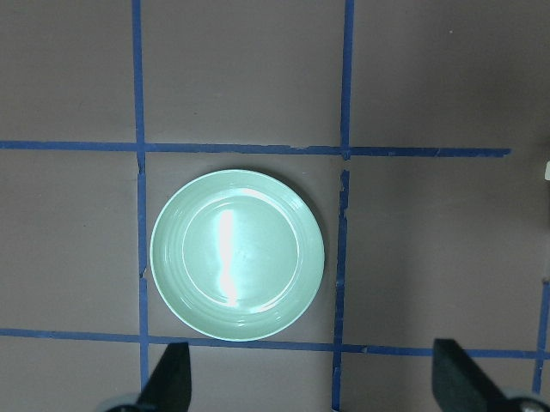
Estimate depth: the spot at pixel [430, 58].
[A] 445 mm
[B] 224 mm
[A] 445 mm
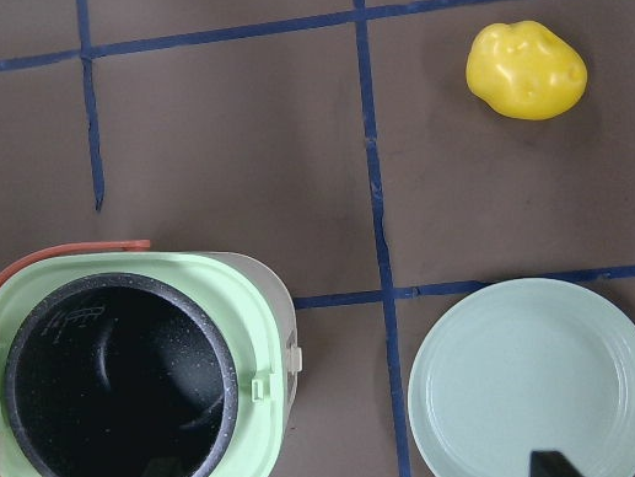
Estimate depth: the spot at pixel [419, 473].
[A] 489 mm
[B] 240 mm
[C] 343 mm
[A] 489 mm
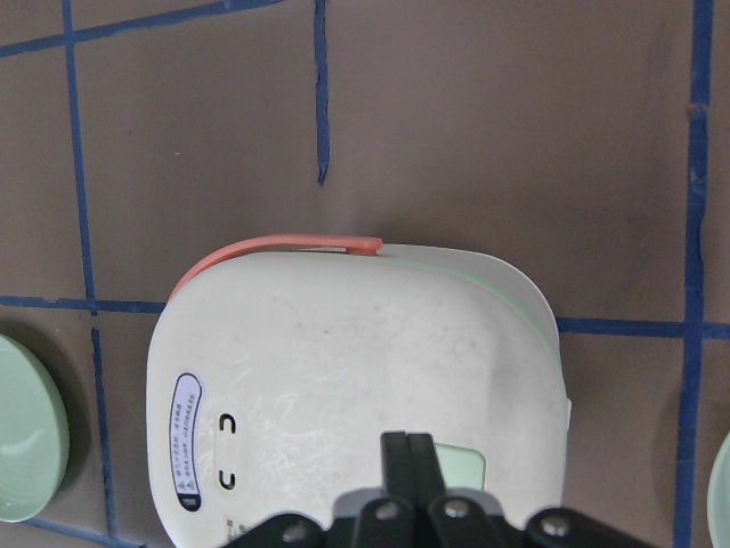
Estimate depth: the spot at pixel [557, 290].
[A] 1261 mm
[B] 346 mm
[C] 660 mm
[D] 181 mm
[B] 346 mm
